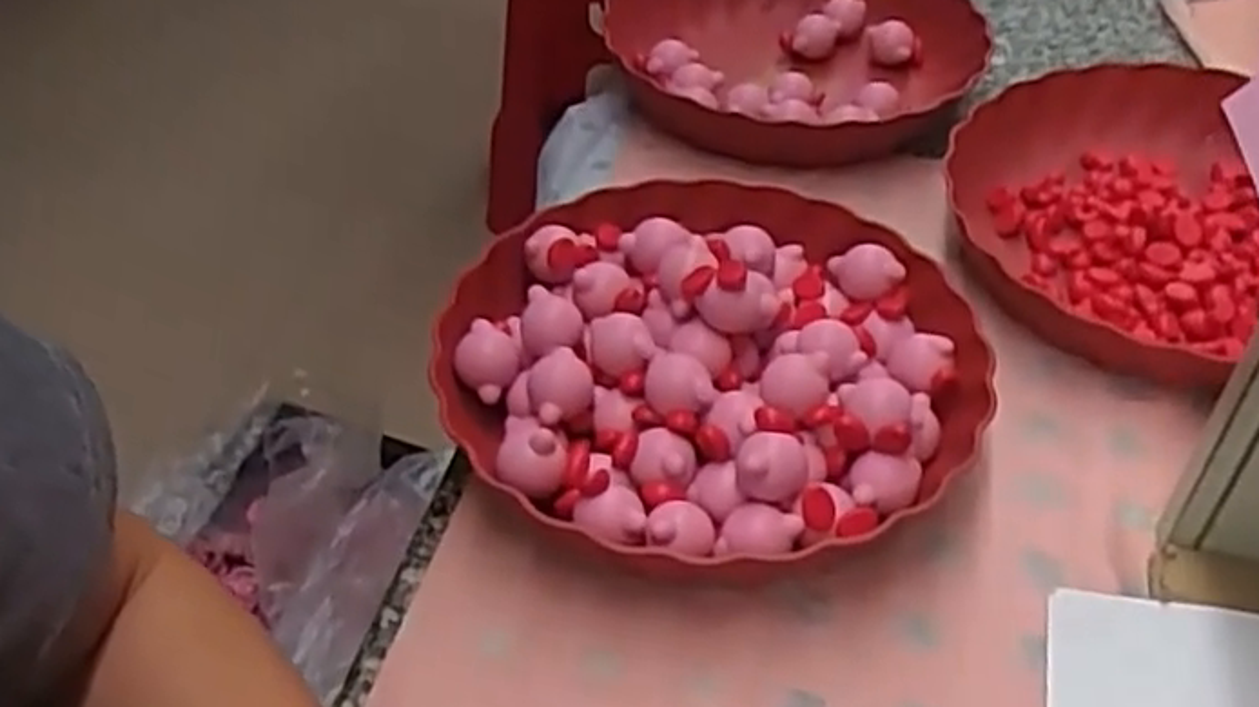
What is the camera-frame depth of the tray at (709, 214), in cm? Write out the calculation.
Edges: (426, 375), (996, 375)
Actual size across the line of sight ≈ 26.5 cm
Size in the image = 996 - 426 = 570 px
Focal length ≈ 1140 px
Distance = focal length * actual size / size in the image = 1140 * 26.5 / 570 = 53.0 cm
